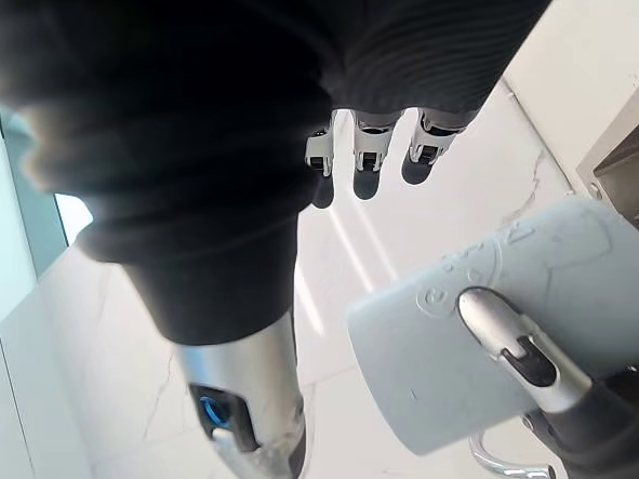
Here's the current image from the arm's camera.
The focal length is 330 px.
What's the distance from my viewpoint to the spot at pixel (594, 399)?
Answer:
118 millimeters
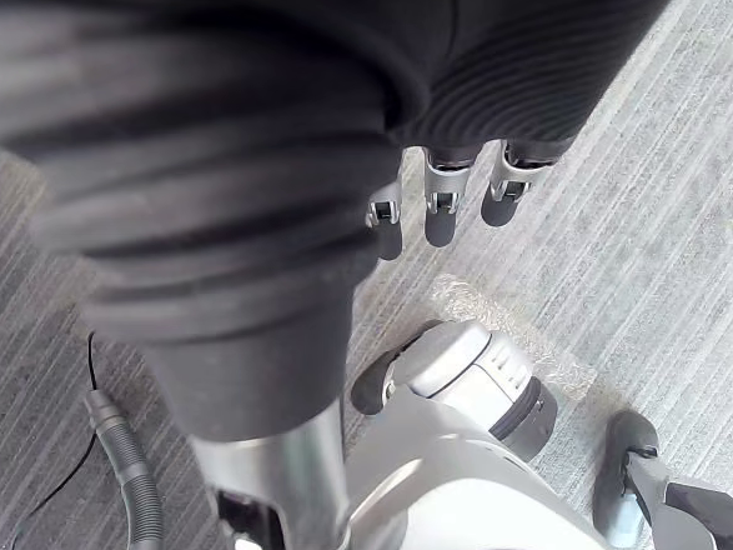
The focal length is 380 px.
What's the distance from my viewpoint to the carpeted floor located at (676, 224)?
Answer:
589 millimeters
